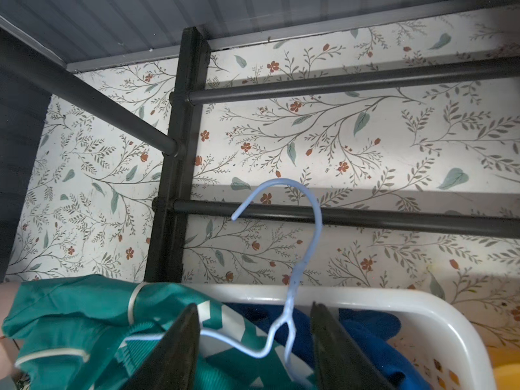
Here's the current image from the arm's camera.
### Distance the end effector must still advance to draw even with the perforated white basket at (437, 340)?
0.033 m from the fingertips.

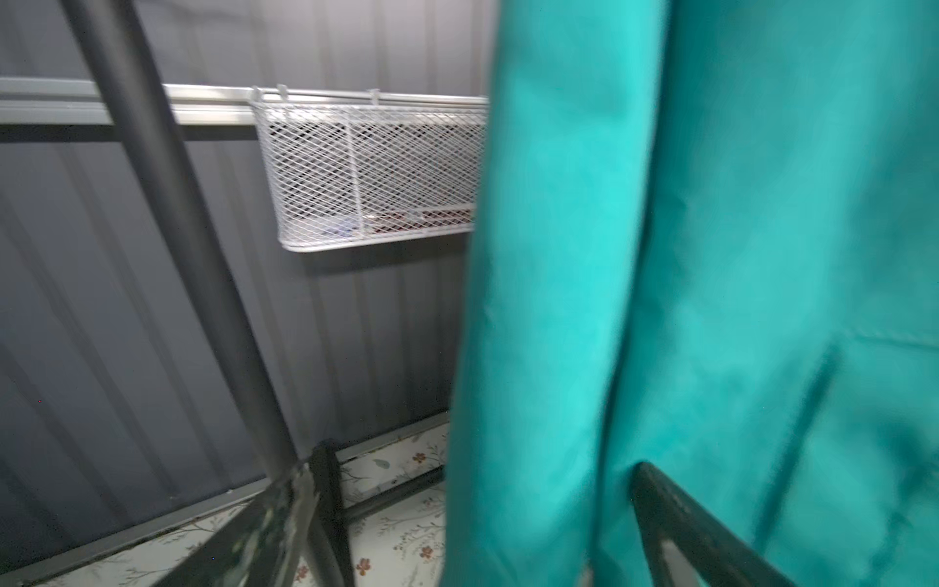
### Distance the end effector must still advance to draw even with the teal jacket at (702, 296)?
0.005 m from the fingertips.

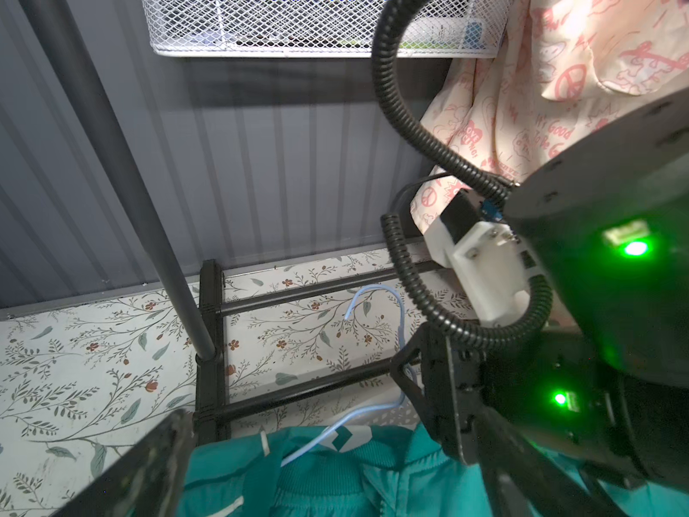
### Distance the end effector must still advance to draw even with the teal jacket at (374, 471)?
0.054 m from the fingertips.

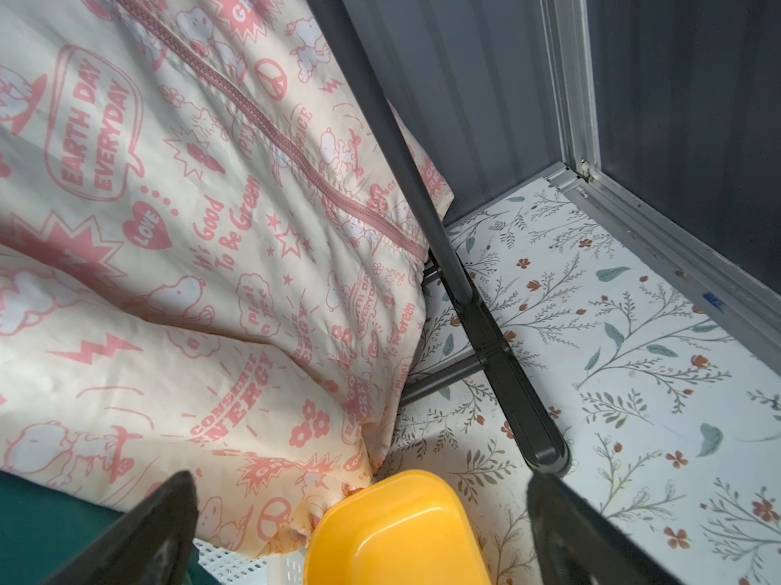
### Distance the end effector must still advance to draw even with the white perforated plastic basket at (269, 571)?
0.100 m from the fingertips.

